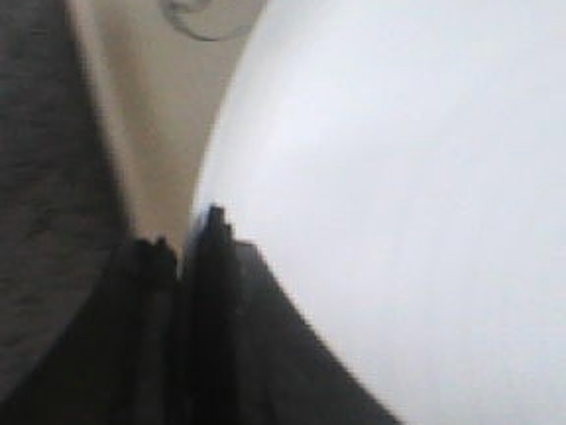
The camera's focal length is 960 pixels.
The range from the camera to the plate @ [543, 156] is 18cm.
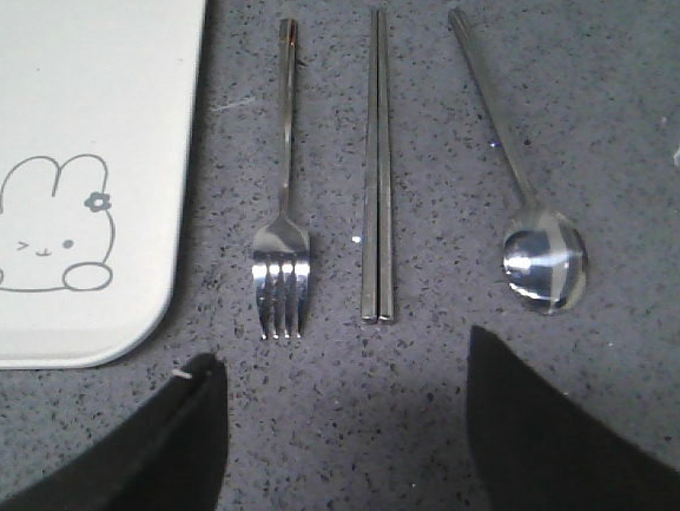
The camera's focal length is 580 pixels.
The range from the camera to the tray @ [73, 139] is 28cm.
